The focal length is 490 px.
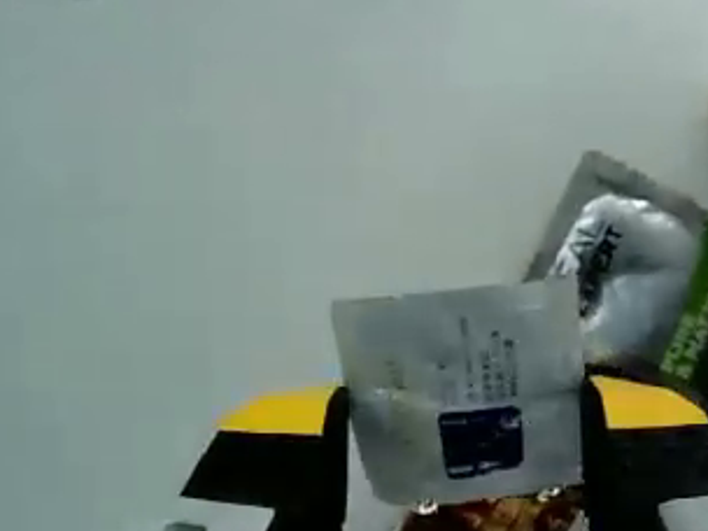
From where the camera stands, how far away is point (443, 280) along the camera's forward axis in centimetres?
19.4

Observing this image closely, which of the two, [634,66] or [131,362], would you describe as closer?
[634,66]

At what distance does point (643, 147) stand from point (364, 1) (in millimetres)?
155

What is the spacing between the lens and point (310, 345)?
0.20m

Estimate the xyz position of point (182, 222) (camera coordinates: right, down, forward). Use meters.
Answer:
(-0.083, -0.018, 0.227)

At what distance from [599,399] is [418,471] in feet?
0.20

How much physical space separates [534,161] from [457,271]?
0.185 feet

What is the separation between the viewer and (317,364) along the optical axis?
0.20 metres

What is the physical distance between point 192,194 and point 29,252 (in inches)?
4.94

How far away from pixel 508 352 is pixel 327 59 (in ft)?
0.56

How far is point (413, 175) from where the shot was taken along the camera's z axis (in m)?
0.20

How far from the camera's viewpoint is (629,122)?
0.605ft

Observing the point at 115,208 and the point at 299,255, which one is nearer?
the point at 299,255

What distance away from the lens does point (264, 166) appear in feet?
0.73

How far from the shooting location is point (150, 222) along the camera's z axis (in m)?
0.23

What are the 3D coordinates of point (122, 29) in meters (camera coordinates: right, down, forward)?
(-0.155, -0.139, 0.265)

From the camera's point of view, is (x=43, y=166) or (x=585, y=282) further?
(x=43, y=166)

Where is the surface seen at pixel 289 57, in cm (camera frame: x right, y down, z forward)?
(-3.5, -10.1, 22.9)

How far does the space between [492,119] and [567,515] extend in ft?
0.56

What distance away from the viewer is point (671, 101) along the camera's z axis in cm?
18.1

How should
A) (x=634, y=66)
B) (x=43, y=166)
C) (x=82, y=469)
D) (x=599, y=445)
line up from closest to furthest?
(x=599, y=445), (x=634, y=66), (x=82, y=469), (x=43, y=166)

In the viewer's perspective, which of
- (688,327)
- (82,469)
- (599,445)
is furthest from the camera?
(82,469)

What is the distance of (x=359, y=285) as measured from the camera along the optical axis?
0.20 meters
